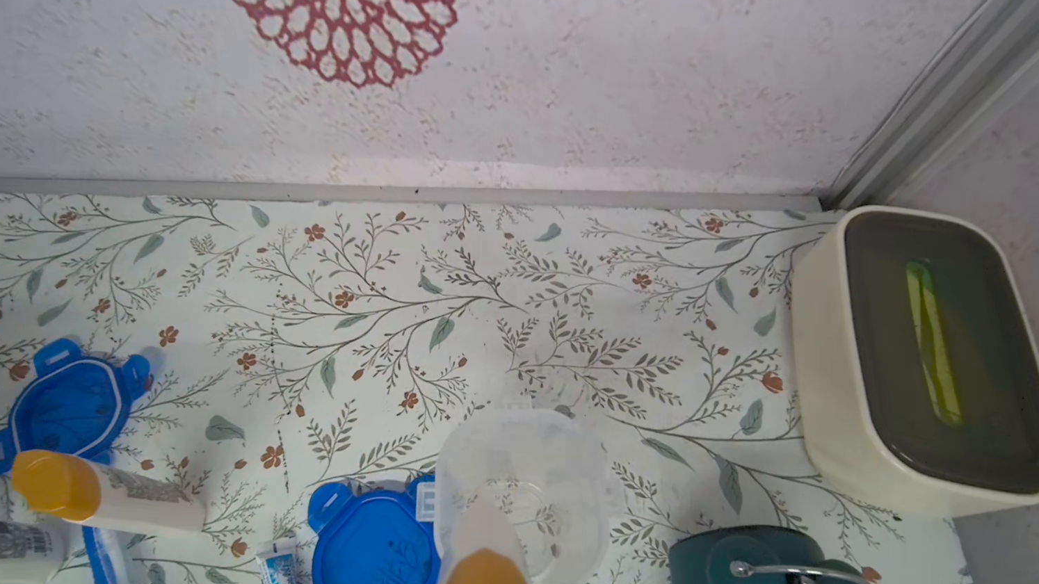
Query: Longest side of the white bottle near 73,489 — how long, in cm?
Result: 11.6
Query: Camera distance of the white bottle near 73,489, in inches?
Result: 9.0
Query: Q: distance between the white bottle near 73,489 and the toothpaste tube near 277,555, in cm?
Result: 12.8
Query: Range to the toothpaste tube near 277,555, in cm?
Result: 32.1
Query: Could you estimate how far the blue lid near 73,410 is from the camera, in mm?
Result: 368
